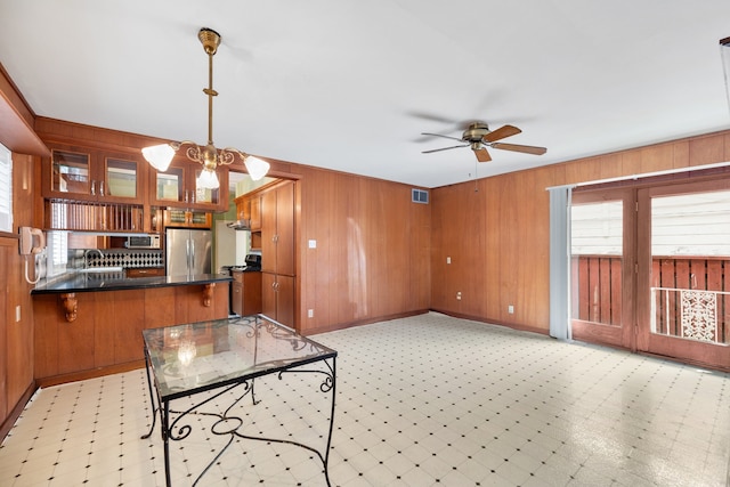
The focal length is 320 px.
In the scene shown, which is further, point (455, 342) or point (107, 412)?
point (455, 342)

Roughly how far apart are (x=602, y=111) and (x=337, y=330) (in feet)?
13.9

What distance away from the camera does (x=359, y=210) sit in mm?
5406

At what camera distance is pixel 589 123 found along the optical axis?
3.15m

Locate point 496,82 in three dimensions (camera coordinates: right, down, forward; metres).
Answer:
(0.97, -1.19, 2.39)

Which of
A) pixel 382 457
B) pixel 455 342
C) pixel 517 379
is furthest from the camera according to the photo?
pixel 455 342

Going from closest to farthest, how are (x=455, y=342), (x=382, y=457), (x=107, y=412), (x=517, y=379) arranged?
(x=382, y=457) < (x=107, y=412) < (x=517, y=379) < (x=455, y=342)

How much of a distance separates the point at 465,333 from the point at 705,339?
2605 mm

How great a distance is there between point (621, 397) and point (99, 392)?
4.60 metres

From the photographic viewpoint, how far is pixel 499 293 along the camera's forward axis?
17.3 ft

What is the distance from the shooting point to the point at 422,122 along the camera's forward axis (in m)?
3.14

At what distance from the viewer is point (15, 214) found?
255 centimetres

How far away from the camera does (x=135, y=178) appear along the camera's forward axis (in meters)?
3.43

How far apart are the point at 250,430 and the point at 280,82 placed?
2.54 m

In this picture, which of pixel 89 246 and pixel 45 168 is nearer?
pixel 45 168

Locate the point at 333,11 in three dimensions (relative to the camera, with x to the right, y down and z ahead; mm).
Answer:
(-164, -1209, 1691)

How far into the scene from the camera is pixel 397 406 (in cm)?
266

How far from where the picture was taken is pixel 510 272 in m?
5.14

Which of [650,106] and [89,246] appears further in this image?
[89,246]

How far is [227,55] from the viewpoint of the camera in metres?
2.06

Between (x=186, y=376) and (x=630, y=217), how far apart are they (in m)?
4.93

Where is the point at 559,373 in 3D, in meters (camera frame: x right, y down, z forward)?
(2.02, 1.35, 3.37)

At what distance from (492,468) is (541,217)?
12.4 feet
